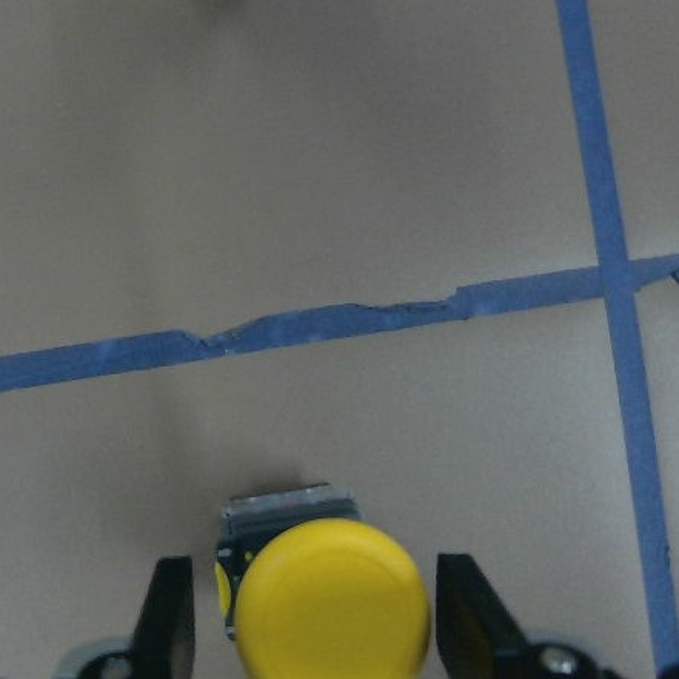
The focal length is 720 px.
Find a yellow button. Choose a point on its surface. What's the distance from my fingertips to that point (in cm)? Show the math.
Where the fingertips would meet: at (312, 595), depth ≈ 16.0 cm
Yellow button: at (334, 615), depth ≈ 13.7 cm
Ahead = object depth - fingertip depth = 13.7 - 16.0 = -2.3 cm
Right of the fingertips ≈ 0.2 cm
Down from the fingertips ≈ -0.5 cm
Straight-line distance = √(ahead² + right² + down²) = √((-2.3)² + 0.2² + (-0.5)²) = 2.4 cm
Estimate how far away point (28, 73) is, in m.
0.202
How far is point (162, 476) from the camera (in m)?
0.207
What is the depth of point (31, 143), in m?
0.202
